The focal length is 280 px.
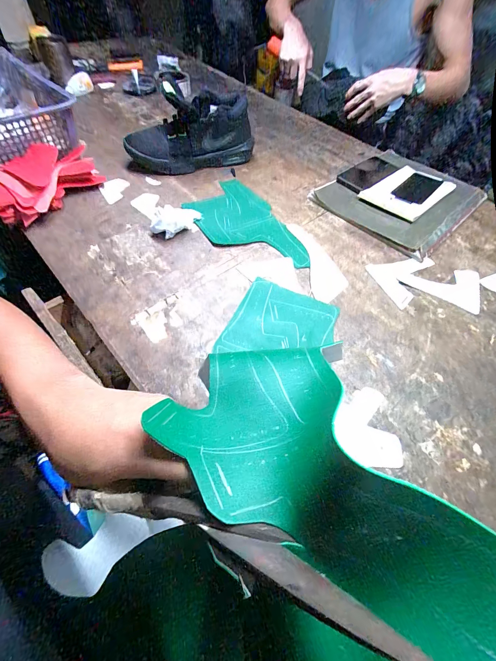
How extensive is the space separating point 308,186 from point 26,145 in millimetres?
565

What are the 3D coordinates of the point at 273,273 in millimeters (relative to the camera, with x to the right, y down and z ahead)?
(43, -99, 491)

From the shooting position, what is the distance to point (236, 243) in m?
0.532

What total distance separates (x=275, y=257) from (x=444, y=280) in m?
0.300

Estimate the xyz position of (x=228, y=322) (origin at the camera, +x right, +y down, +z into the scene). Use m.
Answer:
(-0.030, -0.012, 0.427)

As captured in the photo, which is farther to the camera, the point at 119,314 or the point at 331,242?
the point at 331,242

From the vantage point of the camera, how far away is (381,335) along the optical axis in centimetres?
42.8

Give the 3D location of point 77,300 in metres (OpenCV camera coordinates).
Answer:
(-0.260, -0.045, 0.430)

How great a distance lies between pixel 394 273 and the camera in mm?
504

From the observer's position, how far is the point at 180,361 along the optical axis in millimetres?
387

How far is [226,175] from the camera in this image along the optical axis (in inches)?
26.50

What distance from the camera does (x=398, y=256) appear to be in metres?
0.527

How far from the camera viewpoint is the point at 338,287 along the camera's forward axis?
0.475 m

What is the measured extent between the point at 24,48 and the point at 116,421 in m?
1.281

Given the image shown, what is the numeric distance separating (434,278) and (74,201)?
701 mm

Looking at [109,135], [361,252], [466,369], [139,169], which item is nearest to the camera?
[466,369]

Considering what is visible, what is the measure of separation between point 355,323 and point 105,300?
0.390m

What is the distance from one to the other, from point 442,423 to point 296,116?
0.948 metres

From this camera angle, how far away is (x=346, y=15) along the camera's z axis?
802 mm

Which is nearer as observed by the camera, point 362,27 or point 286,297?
point 286,297

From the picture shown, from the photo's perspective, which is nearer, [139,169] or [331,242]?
[331,242]

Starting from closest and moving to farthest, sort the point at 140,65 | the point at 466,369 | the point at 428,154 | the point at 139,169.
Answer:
the point at 466,369
the point at 139,169
the point at 140,65
the point at 428,154

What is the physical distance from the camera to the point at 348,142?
73.2 cm
